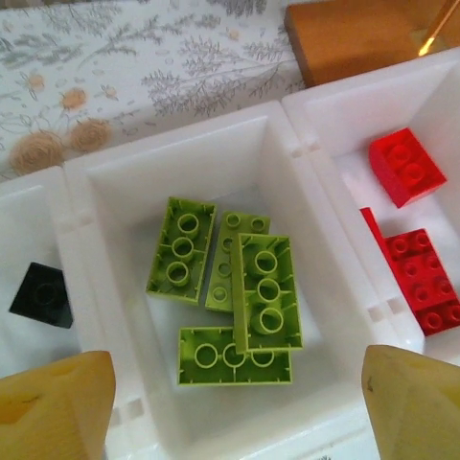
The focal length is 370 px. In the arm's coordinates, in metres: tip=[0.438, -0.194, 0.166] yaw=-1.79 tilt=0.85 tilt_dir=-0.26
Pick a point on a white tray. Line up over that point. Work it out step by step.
White tray: pixel (300, 144)
Going straight down, the gripper lands at: (229, 377)
Error right in the picture: about 0.038 m
Error up in the picture: about 0.113 m
Picture right, in the arm's axes = (cos(yaw), sin(yaw)) = (cos(-1.79), sin(-1.79)) = (-0.217, -0.976)
Picture up, in the arm's axes = (-sin(yaw), cos(yaw)) = (0.976, -0.217)
Move = error right * picture right + error up * picture up = 0.038 * (-0.217, -0.976) + 0.113 * (0.976, -0.217) = (0.102, -0.062) m
Goal = tip + move = (0.438, -0.194) + (0.102, -0.062) = (0.540, -0.256) m
Distance to move = sqrt(0.102^2 + (-0.062)^2) = 0.119 m
Lined up to begin with (within 0.02 m)? 0.119 >= 0.02, so no
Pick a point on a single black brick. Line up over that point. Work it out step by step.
Single black brick: pixel (42, 294)
Going straight down, the gripper lands at: (229, 377)
Error right in the picture: about -0.111 m
Error up in the picture: about 0.047 m
Picture right, in the arm's axes = (cos(yaw), sin(yaw)) = (cos(-1.79), sin(-1.79)) = (-0.217, -0.976)
Picture up, in the arm's axes = (-sin(yaw), cos(yaw)) = (0.976, -0.217)
Move = error right * picture right + error up * picture up = -0.111 * (-0.217, -0.976) + 0.047 * (0.976, -0.217) = (0.070, 0.098) m
Goal = tip + move = (0.438, -0.194) + (0.070, 0.098) = (0.508, -0.096) m
Distance to move = sqrt(0.070^2 + 0.098^2) = 0.120 m
Lined up to begin with (within 0.02 m)? 0.120 >= 0.02, so no
